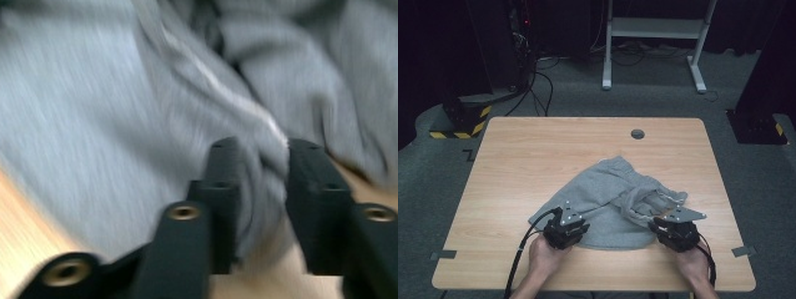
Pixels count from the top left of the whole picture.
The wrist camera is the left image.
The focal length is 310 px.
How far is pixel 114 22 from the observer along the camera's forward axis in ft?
0.673

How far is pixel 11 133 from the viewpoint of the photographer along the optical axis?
17.5 cm

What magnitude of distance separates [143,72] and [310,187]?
0.429ft

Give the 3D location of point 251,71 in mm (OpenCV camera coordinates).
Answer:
(29, -43, 172)

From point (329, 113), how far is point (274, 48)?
0.158 feet

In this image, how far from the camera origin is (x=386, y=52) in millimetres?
151

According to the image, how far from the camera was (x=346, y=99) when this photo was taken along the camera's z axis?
0.156 meters

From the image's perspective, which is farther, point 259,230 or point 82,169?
point 82,169

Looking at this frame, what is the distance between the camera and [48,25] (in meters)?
0.203

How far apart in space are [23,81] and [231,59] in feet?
0.387

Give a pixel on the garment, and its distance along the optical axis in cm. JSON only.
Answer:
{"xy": [380, 67], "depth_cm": 15.1}

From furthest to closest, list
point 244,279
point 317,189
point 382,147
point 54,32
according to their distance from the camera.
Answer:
point 54,32, point 382,147, point 244,279, point 317,189

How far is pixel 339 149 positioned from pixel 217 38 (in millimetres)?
93

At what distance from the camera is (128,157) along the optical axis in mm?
157

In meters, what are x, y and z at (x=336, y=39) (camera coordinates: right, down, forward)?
(0.077, -0.062, 0.168)

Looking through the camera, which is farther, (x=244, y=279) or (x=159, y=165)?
(x=159, y=165)

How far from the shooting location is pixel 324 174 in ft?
0.264

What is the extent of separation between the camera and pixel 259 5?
0.178 m
